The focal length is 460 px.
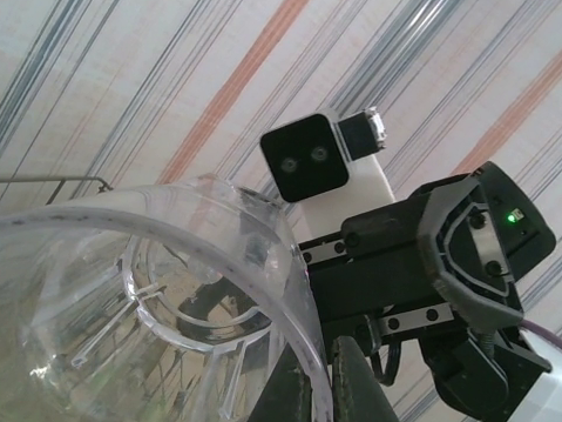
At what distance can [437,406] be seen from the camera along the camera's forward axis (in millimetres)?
807

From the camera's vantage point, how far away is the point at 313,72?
774mm

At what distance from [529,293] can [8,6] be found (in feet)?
2.646

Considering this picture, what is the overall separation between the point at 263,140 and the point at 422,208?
0.090 metres

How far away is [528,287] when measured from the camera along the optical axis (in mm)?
747

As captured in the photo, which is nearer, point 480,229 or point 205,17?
point 480,229

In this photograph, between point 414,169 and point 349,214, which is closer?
point 349,214

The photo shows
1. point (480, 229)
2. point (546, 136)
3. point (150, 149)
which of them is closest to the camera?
point (480, 229)

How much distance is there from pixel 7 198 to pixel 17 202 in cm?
1.5

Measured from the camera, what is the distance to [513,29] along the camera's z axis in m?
0.776

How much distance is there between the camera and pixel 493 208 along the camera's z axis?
0.284 meters

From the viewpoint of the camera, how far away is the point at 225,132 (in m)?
0.740

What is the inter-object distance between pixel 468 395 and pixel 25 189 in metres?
0.529

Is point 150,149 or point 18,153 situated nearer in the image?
point 18,153

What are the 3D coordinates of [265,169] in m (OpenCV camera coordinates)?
(-0.029, -0.081, 0.896)

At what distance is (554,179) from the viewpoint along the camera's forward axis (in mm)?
736

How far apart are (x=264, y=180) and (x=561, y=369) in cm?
68.0

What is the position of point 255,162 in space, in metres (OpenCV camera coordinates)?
(-0.047, -0.090, 0.856)

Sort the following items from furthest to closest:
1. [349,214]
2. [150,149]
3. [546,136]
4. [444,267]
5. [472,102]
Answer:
1. [472,102]
2. [546,136]
3. [150,149]
4. [349,214]
5. [444,267]

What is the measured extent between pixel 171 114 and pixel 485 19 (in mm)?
587

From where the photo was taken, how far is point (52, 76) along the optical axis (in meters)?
0.487

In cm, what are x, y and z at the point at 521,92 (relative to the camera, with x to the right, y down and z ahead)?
(42.2, -20.8, 76.6)

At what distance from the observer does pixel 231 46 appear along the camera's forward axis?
0.618 metres
